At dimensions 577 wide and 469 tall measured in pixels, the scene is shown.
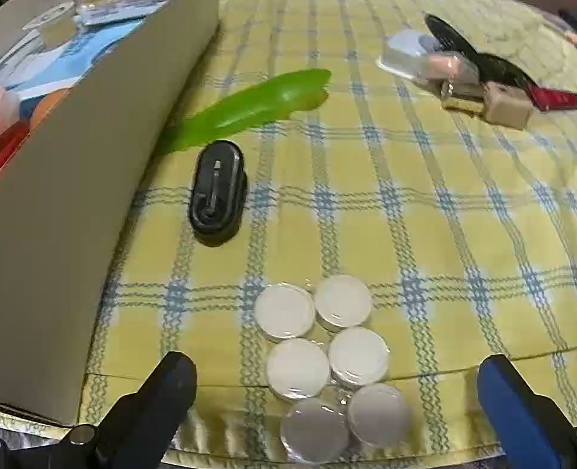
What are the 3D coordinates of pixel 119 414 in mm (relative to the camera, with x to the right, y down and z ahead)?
(-42, 42, 75)

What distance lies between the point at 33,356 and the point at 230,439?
6.4 cm

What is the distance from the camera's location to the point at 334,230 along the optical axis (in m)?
0.15

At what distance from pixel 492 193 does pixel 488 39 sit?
0.795 feet

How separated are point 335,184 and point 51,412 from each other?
5.71 inches

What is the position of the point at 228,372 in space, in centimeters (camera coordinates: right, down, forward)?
(-2.0, 4.4, 11.3)

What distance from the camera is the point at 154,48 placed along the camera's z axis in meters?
0.14

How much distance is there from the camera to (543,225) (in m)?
0.15

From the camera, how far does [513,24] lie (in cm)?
33.9

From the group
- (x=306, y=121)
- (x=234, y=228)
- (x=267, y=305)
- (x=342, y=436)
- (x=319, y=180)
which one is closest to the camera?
(x=342, y=436)

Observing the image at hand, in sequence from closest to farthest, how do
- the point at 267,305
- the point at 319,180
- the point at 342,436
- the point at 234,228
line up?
the point at 342,436 < the point at 267,305 < the point at 234,228 < the point at 319,180

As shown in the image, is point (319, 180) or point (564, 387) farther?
point (319, 180)

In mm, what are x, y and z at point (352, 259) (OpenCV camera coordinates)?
(25, 10, 141)

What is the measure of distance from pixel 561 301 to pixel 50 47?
350mm

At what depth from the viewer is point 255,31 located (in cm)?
26.4

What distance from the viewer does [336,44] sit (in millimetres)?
257

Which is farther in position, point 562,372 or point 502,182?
point 502,182

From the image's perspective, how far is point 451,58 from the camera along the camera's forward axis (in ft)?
0.65

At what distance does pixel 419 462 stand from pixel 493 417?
0.03 metres

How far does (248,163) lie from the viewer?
17.1 cm

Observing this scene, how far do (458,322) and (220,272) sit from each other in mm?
90

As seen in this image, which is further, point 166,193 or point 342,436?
point 166,193

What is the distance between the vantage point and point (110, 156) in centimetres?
12.2
